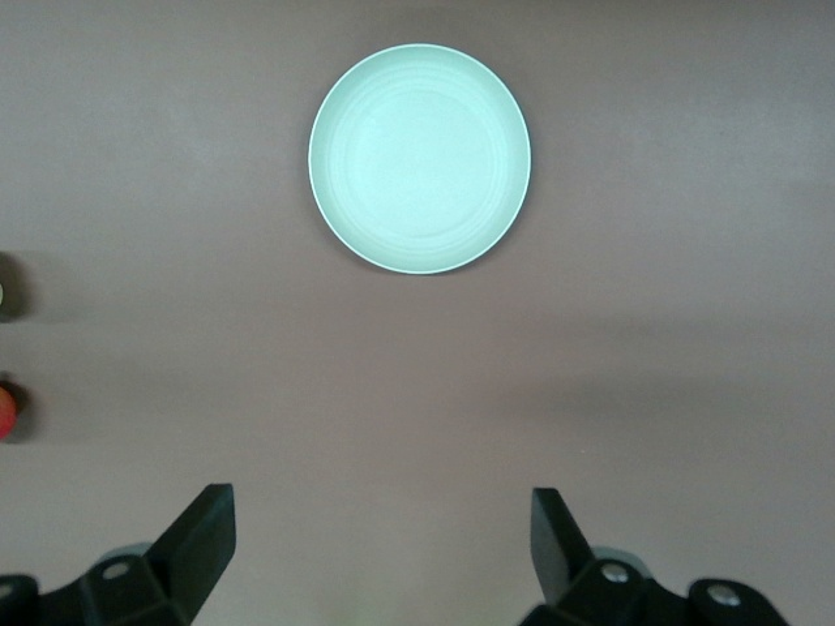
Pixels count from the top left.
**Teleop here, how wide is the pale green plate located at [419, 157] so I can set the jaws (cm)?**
~23 centimeters.

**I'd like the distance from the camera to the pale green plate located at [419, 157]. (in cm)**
~53 centimeters.

